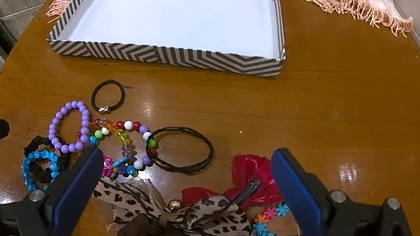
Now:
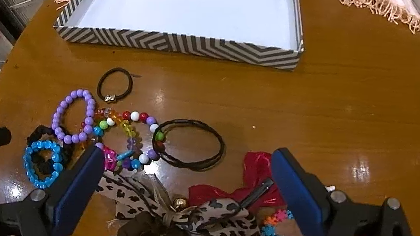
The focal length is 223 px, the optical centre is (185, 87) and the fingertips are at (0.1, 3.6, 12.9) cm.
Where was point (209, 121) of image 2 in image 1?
[198, 128]
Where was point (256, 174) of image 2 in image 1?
[245, 175]
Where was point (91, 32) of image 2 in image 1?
[83, 46]
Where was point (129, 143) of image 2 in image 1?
[124, 150]
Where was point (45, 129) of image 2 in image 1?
[41, 139]
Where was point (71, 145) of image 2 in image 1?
[68, 154]
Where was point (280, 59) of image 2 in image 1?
[263, 67]
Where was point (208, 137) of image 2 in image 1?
[198, 143]
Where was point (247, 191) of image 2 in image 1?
[237, 191]
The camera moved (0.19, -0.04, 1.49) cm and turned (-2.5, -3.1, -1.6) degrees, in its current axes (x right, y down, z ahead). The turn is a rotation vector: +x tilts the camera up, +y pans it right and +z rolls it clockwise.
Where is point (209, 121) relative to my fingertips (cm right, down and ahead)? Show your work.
Same point in image 1: (198, 128)
Lens distortion: small
Corrected for the turn = (198, 128) rotated by (2.5, 3.1, 1.6) degrees = (209, 119)
Shift in y = 119 - 121 = -2 px, too small to triangulate
Depth ≈ 21.6 cm
Right of the camera = (x - centre x) · depth / focal length = (209 - 185) · 21.6 / 223 = 2.3 cm
Down from the camera = (y - centre y) · depth / focal length = (121 - 87) · 21.6 / 223 = 3.3 cm
From the fingertips = (right, down, depth) - fingertips = (2.3, 3.3, 21.6) - (0.1, 3.6, 12.9) = (2.2, -0.3, 8.7) cm
Between the fingers? no
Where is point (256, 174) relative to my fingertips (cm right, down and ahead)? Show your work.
Same point in image 1: (245, 175)
Lens distortion: too large to triangulate
Depth ≈ 17.3 cm
Right of the camera ≈ 6.1 cm
Down from the camera ≈ 7.4 cm
From the fingertips = (right, down, depth) - fingertips = (6.1, 7.4, 17.3) - (0.1, 3.6, 12.9) = (6.0, 3.8, 4.4) cm
Between the fingers? no
